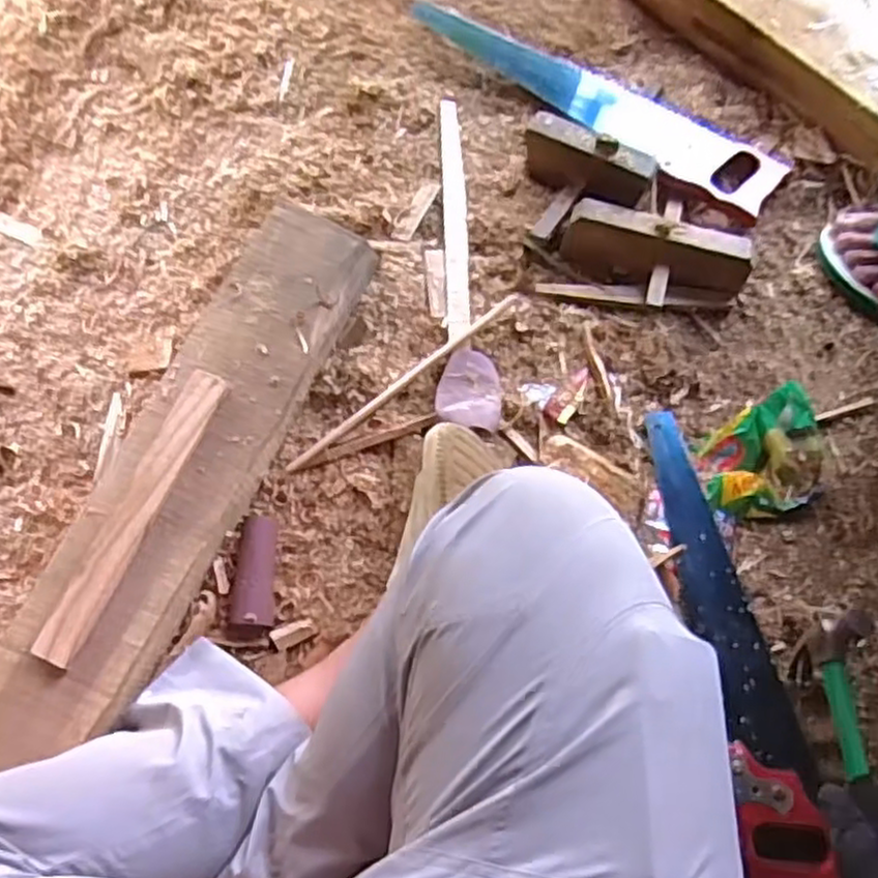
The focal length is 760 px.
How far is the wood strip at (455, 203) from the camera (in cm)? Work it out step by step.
Edges: (452, 99), (456, 338)
True span ~ 26.2 cm
Apparent span = sqrt((456 - 452)**2 + (338 - 99)**2) = 239 px
Distance = focal length * true span / apparent span = 760 * 26.2 / 239 = 83.3 cm
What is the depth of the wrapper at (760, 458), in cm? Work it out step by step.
Edges: (782, 384), (782, 516)
True span ~ 13.1 cm
Apparent span = 516 - 384 = 132 px
Distance = focal length * true span / apparent span = 760 * 13.1 / 132 = 75.4 cm
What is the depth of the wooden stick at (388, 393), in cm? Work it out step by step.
Edges: (284, 473), (518, 296)
True span ~ 30.2 cm
Apparent span = sqrt((518 - 284)**2 + (473 - 296)**2) = 293 px
Distance = focal length * true span / apparent span = 760 * 30.2 / 293 = 78.3 cm
